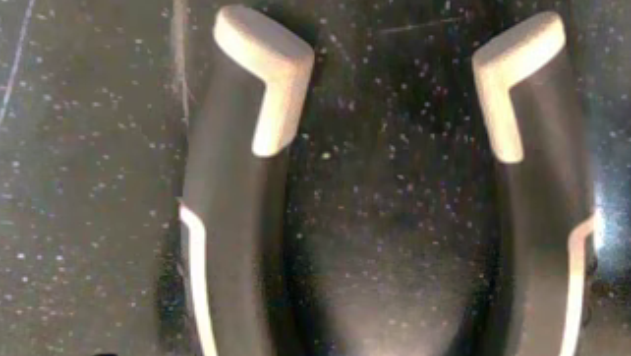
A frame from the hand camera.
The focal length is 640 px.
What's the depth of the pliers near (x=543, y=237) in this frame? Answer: ~8.0 cm
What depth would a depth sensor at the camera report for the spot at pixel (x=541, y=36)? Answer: ~7.3 cm
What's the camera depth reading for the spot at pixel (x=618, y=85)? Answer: ~8.8 cm
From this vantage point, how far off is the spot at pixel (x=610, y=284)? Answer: ~9.7 cm
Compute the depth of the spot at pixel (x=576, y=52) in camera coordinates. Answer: ~8.7 cm
